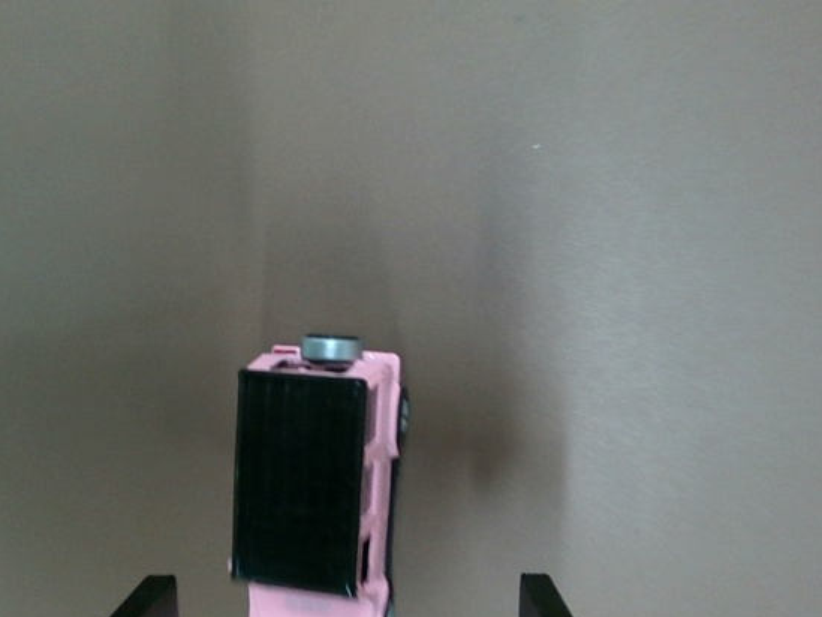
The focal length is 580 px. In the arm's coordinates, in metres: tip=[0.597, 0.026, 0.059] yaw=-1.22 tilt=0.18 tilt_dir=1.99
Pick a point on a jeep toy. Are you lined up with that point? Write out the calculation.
Jeep toy: at (315, 502)
Spot straight below the gripper: (368, 549)
Offset right in the image ~ -0.015 m
Offset up in the image ~ 0.018 m
Image right, in the arm's axes = (cos(yaw), sin(yaw)) = (cos(-1.22), sin(-1.22)) = (0.344, -0.939)
Image up, in the arm's axes = (-sin(yaw), cos(yaw)) = (0.939, 0.344)
Move = offset right * image right + offset up * image up = -0.015 * (0.344, -0.939) + 0.018 * (0.939, 0.344) = (0.012, 0.020) m
New position = tip + move = (0.597, 0.026) + (0.012, 0.020) = (0.609, 0.046) m
Distance to move = sqrt(0.012**2 + 0.020**2) = 0.023 m
Lined up (within 0.02 m)? 0.023 >= 0.02, so no
